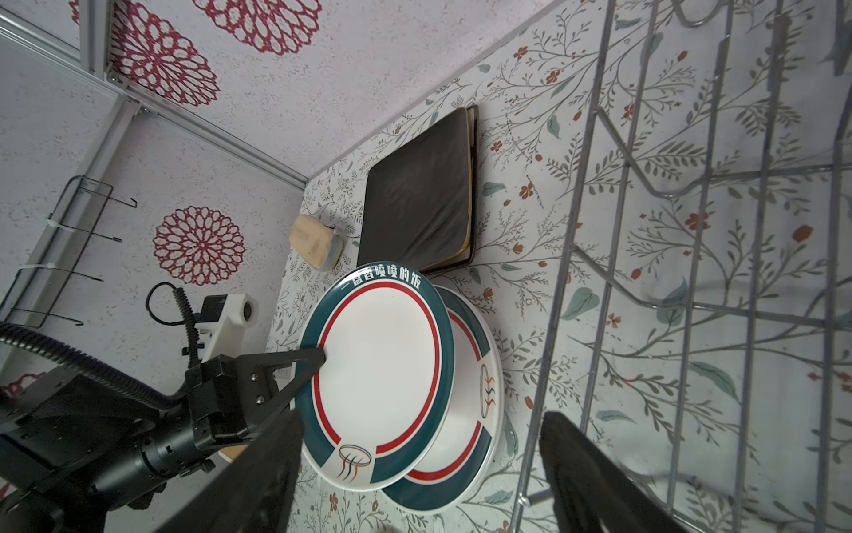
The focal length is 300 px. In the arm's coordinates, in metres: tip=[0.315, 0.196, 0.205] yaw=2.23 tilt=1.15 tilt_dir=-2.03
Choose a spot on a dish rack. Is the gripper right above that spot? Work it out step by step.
Dish rack: pixel (764, 315)
Going straight down, the gripper lands at: (603, 429)
Gap right in the image ≈ 0.104 m
Gap up in the image ≈ 0.055 m
Image right, in the arm's axes = (cos(yaw), sin(yaw)) = (cos(2.23), sin(2.23)) = (-0.612, 0.790)
Image up, in the arm's axes = (-sin(yaw), cos(yaw)) = (-0.790, -0.612)
Move = gap right × image right + gap up × image up = 0.104 × (-0.612, 0.790) + 0.055 × (-0.790, -0.612) = (-0.107, 0.048) m
Goal = tip + move = (0.315, 0.196) + (-0.107, 0.048) = (0.208, 0.244) m
Distance to move = √((-0.107)² + 0.048²) = 0.117 m
Lined up (within 0.02 m)? 0.117 ≥ 0.02, so no
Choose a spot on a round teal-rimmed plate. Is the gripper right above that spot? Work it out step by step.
Round teal-rimmed plate: pixel (371, 406)
Going straight down, the gripper lands at: (603, 429)
Gap right in the image ≈ -0.162 m
Gap up in the image ≈ 0.019 m
Image right, in the arm's axes = (cos(yaw), sin(yaw)) = (cos(2.23), sin(2.23)) = (-0.612, 0.790)
Image up, in the arm's axes = (-sin(yaw), cos(yaw)) = (-0.790, -0.612)
Move = gap right × image right + gap up × image up = -0.162 × (-0.612, 0.790) + 0.019 × (-0.790, -0.612) = (0.084, -0.140) m
Goal = tip + move = (0.315, 0.196) + (0.084, -0.140) = (0.399, 0.056) m
Distance to move = √(0.084² + (-0.140)²) = 0.163 m
Lined up (within 0.02 m)? 0.163 ≥ 0.02, so no
